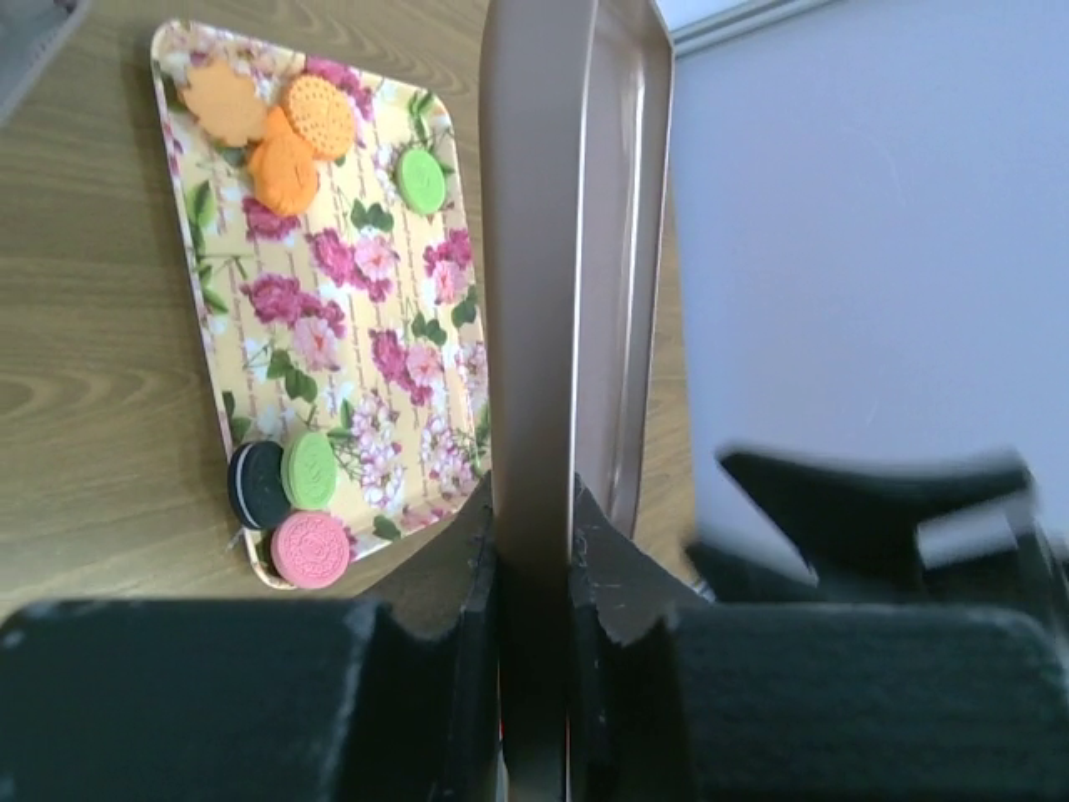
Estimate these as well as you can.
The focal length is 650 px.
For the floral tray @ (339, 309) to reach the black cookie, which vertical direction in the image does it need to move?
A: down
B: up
A
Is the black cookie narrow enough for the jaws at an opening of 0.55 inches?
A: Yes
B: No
B
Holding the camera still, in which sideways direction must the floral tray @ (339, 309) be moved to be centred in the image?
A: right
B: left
A
